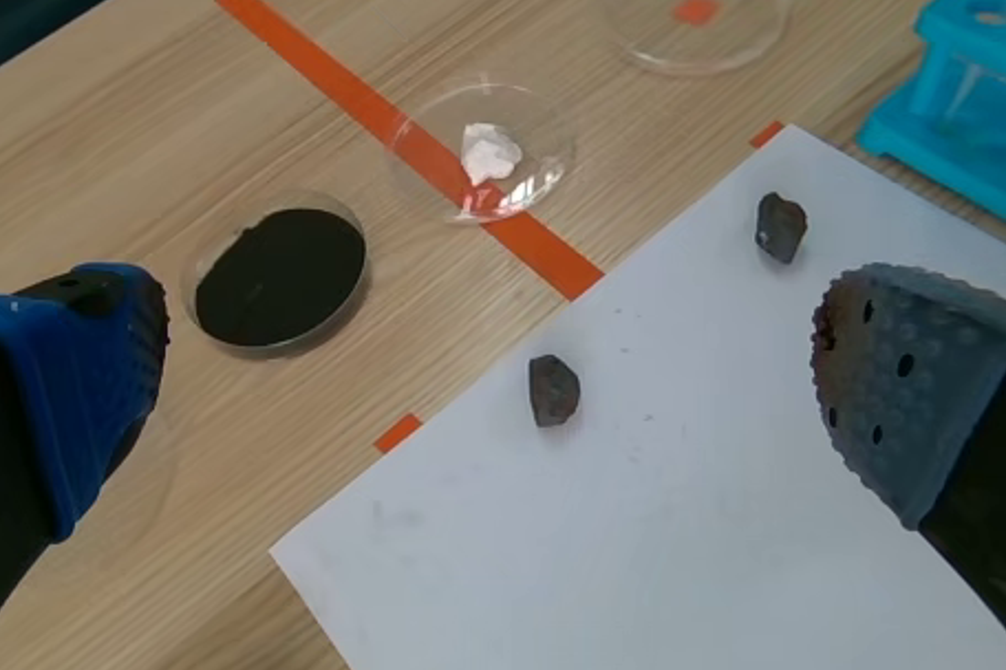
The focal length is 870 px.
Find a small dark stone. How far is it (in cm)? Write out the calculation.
Location: (554, 388)
Edges: (554, 358), (554, 426)
Span in pixels = 426 − 358 = 68 px
Real span ≈ 2.6 cm
Depth = focal length × real span ÷ span in pixels = 870 × 2.6 ÷ 68 = 33.3 cm
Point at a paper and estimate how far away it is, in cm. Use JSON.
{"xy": [649, 607], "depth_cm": 29.7}
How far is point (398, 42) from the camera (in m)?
0.488
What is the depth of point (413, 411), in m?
0.358
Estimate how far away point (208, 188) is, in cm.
45.7
